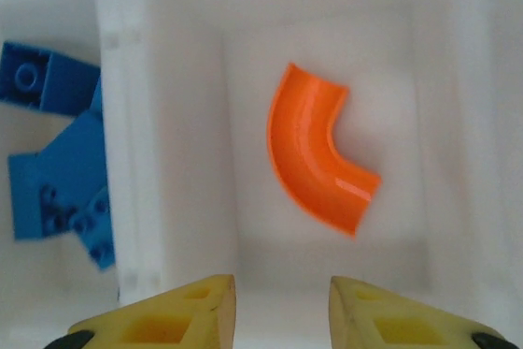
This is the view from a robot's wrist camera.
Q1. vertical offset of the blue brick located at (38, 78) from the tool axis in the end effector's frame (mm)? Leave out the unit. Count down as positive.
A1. -27

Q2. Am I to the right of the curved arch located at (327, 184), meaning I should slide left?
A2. Nope

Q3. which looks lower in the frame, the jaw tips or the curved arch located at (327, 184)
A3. The jaw tips

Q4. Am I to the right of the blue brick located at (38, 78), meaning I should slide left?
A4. Yep

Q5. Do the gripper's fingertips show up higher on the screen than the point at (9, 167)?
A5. Nope

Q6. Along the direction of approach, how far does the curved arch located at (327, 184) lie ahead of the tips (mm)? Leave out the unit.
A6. 86

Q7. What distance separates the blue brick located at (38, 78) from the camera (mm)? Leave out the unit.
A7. 186

